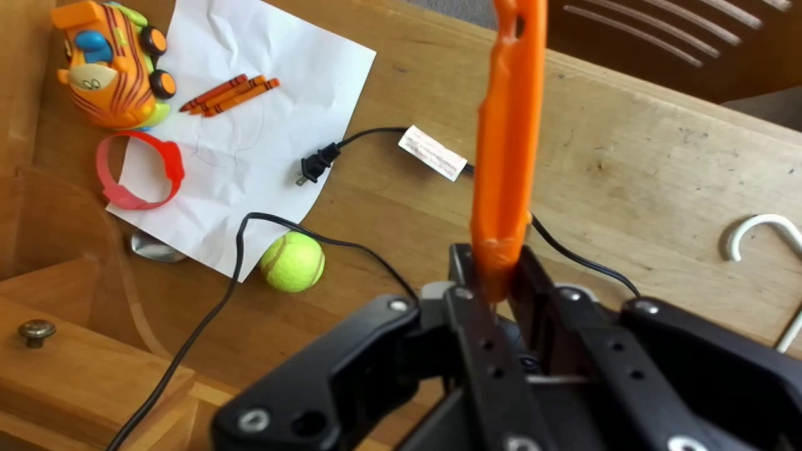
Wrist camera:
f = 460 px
(1) What width must the gripper clear to close on the tennis ball? Tell me briefly.
Solution: 61 millimeters or so.
(2) So how far away from us is the tennis ball in this picture? Tell me briefly.
Solution: 449 millimeters, roughly.
